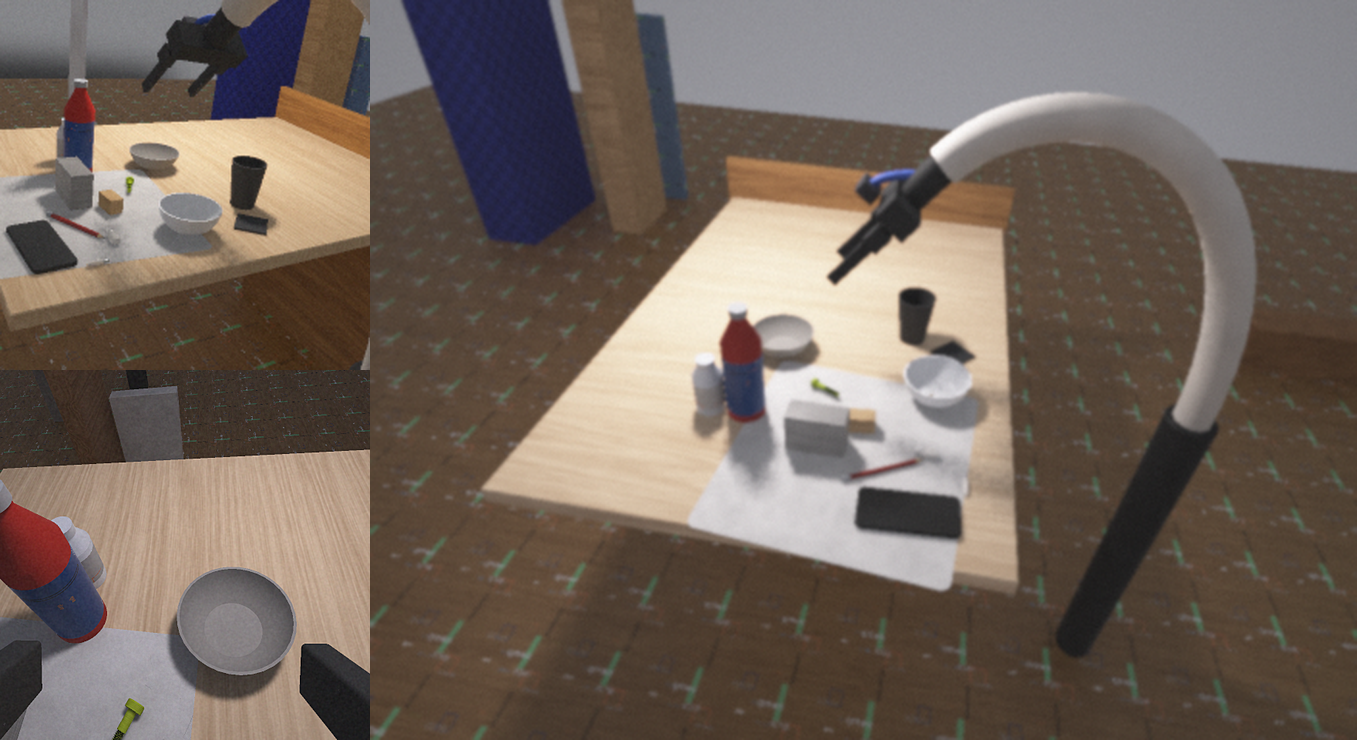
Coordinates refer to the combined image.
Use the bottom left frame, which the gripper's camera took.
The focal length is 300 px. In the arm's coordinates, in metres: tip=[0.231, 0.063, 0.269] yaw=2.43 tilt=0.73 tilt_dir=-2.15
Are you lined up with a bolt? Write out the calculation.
Bolt: pixel (128, 718)
Spot straight below the gripper: (195, 736)
Error right in the picture: about -0.064 m
Error up in the picture: about 0.015 m
Picture right, in the arm's axes = (cos(yaw), sin(yaw)) = (cos(2.43), sin(2.43)) = (-0.757, 0.653)
Picture up, in the arm's axes = (-sin(yaw), cos(yaw)) = (-0.653, -0.757)
Move = error right * picture right + error up * picture up = -0.064 * (-0.757, 0.653) + 0.015 * (-0.653, -0.757) = (0.039, -0.053) m
Target = tip + move = (0.231, 0.063) + (0.039, -0.053) = (0.270, 0.010) m
Length of the move = sqrt(0.039^2 + (-0.053)^2) = 0.066 m
Lined up (within 0.02 m)? 0.066 >= 0.02, so no
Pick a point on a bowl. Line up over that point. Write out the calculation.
Bowl: pixel (236, 620)
Spot straight below the gripper: (195, 736)
Error right in the picture: about 0.054 m
Error up in the picture: about 0.118 m
Picture right, in the arm's axes = (cos(yaw), sin(yaw)) = (cos(2.43), sin(2.43)) = (-0.757, 0.653)
Picture up, in the arm's axes = (-sin(yaw), cos(yaw)) = (-0.653, -0.757)
Move = error right * picture right + error up * picture up = 0.054 * (-0.757, 0.653) + 0.118 * (-0.653, -0.757) = (-0.118, -0.054) m
Target = tip + move = (0.231, 0.063) + (-0.118, -0.054) = (0.113, 0.009) m
Length of the move = sqrt((-0.118)^2 + (-0.054)^2) = 0.130 m
Lined up before moving (within 0.02 m)? 0.130 >= 0.02, so no
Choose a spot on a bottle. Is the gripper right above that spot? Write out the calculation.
Bottle: pixel (36, 562)
Spot straight below the gripper: (195, 736)
Error right in the picture: about -0.120 m
Error up in the picture: about 0.107 m
Picture right, in the arm's axes = (cos(yaw), sin(yaw)) = (cos(2.43), sin(2.43)) = (-0.757, 0.653)
Picture up, in the arm's axes = (-sin(yaw), cos(yaw)) = (-0.653, -0.757)
Move = error right * picture right + error up * picture up = -0.120 * (-0.757, 0.653) + 0.107 * (-0.653, -0.757) = (0.021, -0.159) m
Target = tip + move = (0.231, 0.063) + (0.021, -0.159) = (0.252, -0.096) m
Length of the move = sqrt(0.021^2 + (-0.159)^2) = 0.160 m
Lined up (within 0.02 m)? 0.160 >= 0.02, so no
